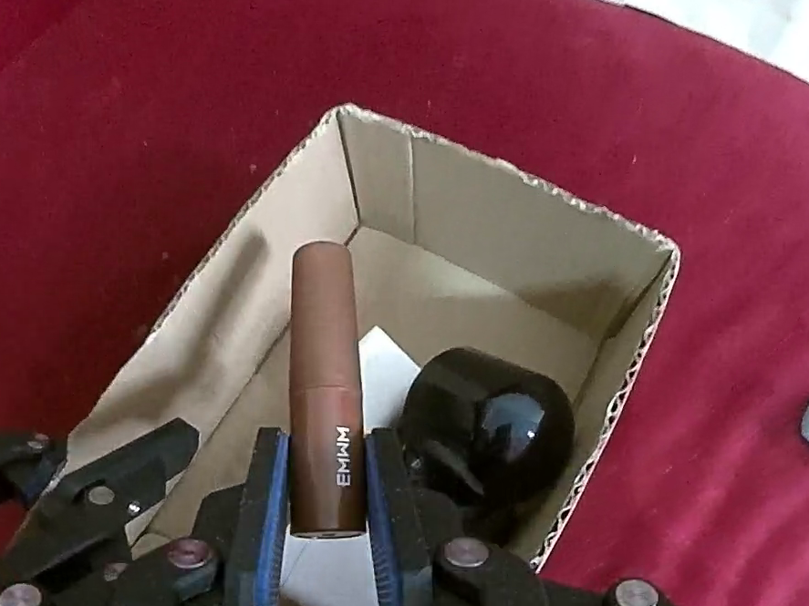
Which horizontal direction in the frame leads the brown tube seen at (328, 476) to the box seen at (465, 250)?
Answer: right
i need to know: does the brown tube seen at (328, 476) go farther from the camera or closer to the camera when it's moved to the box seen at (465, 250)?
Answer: farther
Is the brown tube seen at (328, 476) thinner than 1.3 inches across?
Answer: yep
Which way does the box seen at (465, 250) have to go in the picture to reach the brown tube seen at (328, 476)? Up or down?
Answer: down
